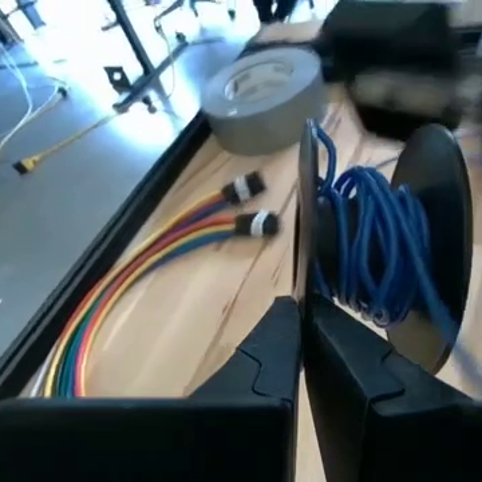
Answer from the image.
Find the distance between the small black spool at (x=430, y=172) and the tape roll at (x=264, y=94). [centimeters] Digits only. 37.1
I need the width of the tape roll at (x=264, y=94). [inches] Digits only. 5.0
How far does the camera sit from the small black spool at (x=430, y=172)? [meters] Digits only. 0.121
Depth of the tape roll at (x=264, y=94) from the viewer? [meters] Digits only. 0.462
